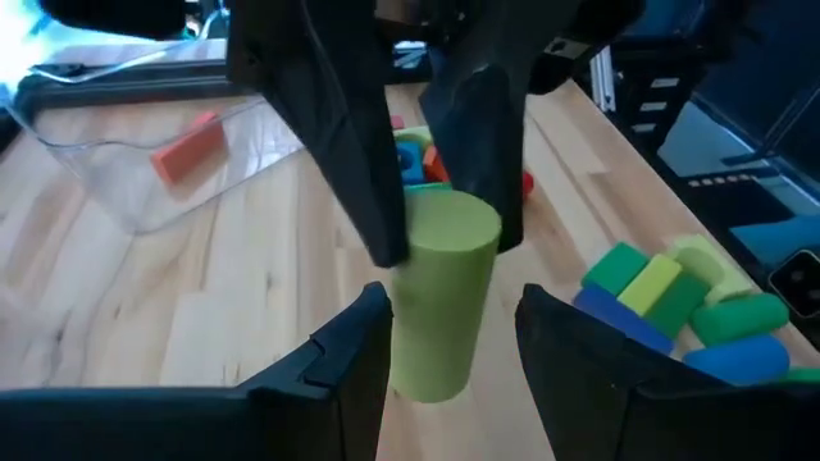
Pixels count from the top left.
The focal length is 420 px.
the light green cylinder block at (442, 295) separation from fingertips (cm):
0.7
